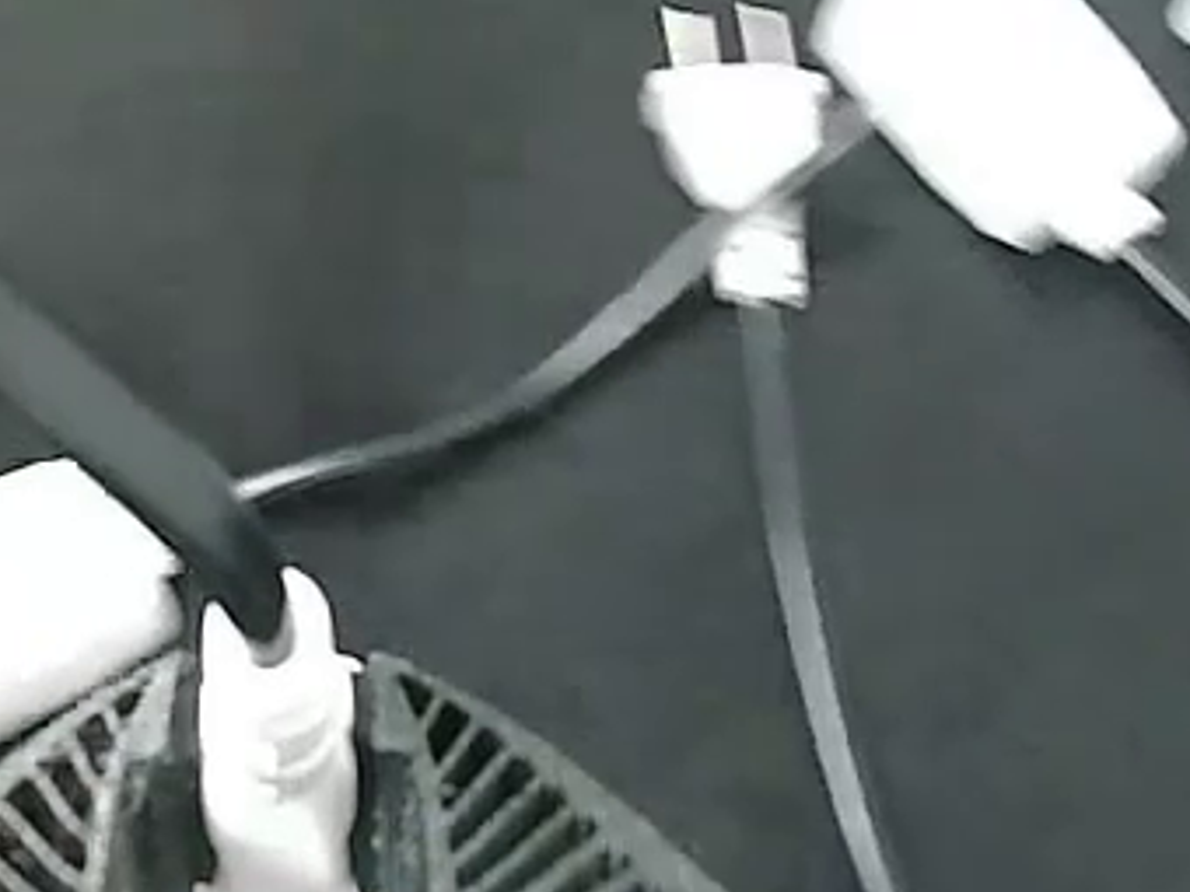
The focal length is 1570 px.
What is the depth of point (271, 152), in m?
0.268
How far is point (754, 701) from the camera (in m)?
0.229
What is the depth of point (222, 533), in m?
0.109
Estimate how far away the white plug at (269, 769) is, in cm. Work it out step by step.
Physical size ~ 1.3 cm
Opposite edges: (201, 769), (358, 769)
Apparent size = 358 - 201 = 157 px
Depth = focal length * physical size / apparent size = 1570 * 1.3 / 157 = 13.0 cm
